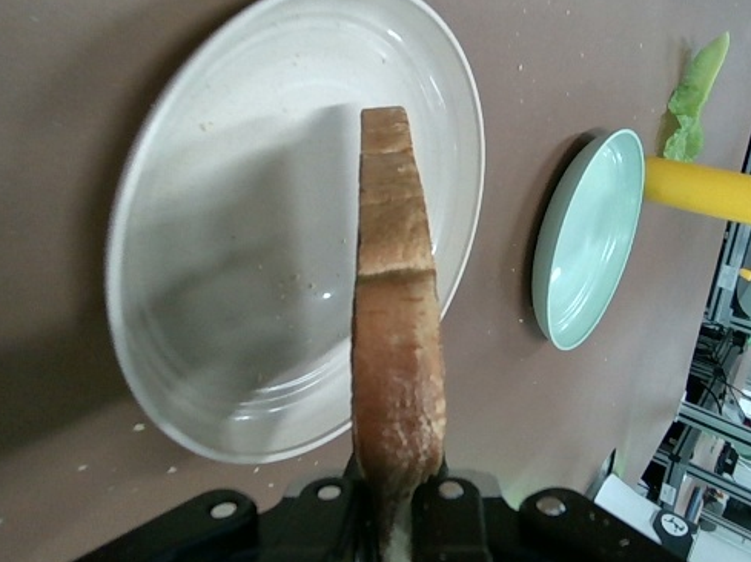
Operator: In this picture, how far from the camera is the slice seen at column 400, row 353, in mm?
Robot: Around 110 mm.
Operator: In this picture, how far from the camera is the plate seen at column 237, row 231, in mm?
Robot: Around 218 mm.
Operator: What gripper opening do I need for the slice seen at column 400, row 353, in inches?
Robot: I'd estimate 0.7 in.
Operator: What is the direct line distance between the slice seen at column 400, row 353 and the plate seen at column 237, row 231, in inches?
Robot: approx 5.1 in
